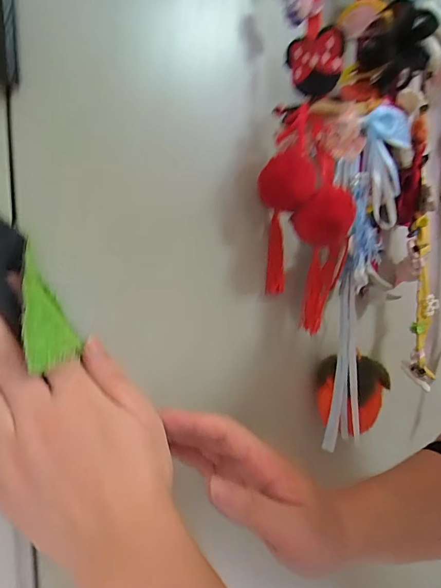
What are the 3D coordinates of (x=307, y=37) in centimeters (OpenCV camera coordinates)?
(7.5, -22.1, 33.2)

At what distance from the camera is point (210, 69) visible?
64.2 cm

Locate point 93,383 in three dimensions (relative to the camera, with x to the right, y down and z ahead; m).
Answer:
(-0.080, 0.056, 0.243)

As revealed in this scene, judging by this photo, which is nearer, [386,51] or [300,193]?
[300,193]

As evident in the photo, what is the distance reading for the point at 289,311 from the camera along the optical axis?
0.413 m

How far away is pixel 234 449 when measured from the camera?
0.891 feet

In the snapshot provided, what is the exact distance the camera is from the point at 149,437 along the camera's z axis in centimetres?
24.3

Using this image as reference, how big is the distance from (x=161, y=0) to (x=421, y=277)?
432mm

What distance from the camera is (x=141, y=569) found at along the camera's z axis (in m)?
0.201

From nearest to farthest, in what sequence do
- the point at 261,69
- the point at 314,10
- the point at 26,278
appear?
1. the point at 26,278
2. the point at 314,10
3. the point at 261,69

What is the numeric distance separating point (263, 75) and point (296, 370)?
57.7cm

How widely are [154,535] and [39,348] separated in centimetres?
12.4

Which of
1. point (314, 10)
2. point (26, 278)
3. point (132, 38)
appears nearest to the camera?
point (26, 278)

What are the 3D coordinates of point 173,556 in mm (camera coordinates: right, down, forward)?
(-25, 142, 208)

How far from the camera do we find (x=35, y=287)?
9.48 inches

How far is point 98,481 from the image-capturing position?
22.2 centimetres

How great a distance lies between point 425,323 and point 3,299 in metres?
0.446

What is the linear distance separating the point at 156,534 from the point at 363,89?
0.420 m

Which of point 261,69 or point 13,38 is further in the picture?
point 261,69

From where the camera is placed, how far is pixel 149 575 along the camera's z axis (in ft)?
0.656

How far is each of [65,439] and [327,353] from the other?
299mm

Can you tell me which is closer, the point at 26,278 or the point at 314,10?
the point at 26,278

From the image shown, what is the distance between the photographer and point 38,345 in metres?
0.225
